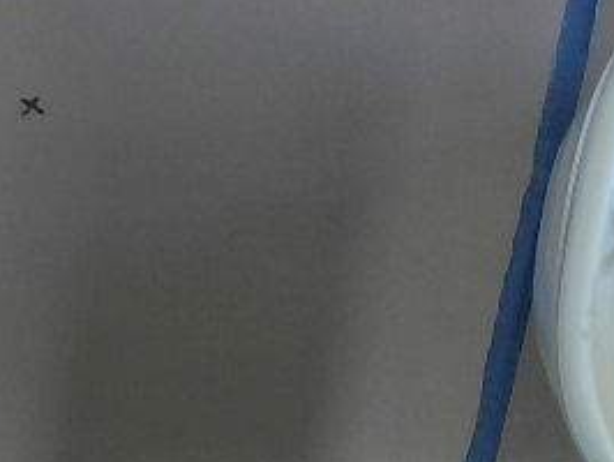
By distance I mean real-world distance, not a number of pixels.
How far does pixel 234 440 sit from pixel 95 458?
46 mm

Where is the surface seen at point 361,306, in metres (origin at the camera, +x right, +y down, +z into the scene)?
(0.017, 0.024, 0.340)

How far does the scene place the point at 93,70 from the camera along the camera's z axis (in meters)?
0.352

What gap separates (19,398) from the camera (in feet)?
1.165

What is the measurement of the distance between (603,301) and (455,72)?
0.493ft

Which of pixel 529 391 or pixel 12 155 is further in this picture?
pixel 12 155

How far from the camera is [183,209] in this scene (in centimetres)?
34.8

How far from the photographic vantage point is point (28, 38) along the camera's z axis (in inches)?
13.99

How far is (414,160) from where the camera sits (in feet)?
1.110

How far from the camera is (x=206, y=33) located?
0.347m

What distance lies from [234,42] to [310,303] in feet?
0.285

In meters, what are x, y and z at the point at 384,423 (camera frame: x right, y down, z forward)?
(0.025, 0.062, 0.339)

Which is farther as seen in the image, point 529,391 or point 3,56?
point 3,56

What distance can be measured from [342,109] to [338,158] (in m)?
0.015

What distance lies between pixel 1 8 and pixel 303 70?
0.101 meters

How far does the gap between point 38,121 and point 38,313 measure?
6.2cm

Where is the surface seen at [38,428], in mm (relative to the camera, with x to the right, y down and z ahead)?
(-88, 65, 354)

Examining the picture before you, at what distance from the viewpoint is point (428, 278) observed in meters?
0.337

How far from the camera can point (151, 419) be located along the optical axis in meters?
0.349

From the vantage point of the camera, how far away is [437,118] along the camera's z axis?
13.28 inches
